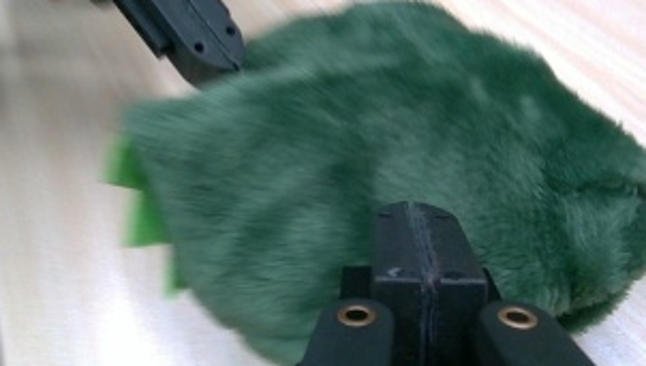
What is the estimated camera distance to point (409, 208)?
10.4 centimetres

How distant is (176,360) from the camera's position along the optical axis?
17.2 centimetres

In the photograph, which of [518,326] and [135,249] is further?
[135,249]

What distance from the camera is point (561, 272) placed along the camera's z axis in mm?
103

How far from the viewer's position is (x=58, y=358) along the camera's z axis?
182mm

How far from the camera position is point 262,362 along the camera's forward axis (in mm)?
164

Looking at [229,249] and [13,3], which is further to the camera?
[13,3]

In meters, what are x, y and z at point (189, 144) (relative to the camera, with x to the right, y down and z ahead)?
(-0.031, -0.009, 0.112)

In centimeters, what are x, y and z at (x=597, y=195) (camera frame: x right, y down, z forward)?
(7.7, 0.3, 12.4)

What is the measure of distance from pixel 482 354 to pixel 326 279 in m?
0.052

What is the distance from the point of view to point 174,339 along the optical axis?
177 millimetres

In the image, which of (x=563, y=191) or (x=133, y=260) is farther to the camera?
(x=133, y=260)

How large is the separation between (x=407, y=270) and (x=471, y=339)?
0.049 ft

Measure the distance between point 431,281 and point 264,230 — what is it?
0.223 ft

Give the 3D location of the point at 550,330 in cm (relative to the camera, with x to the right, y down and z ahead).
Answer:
(3.2, 2.1, 6.3)

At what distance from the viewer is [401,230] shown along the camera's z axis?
0.091 metres

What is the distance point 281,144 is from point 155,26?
62mm

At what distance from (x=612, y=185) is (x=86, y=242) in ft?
0.674

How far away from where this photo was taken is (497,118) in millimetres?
132

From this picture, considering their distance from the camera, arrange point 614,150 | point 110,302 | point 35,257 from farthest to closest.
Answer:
point 35,257
point 110,302
point 614,150

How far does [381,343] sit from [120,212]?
0.605 ft

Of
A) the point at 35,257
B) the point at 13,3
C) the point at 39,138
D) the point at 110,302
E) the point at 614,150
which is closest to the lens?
the point at 614,150

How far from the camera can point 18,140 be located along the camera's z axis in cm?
26.2
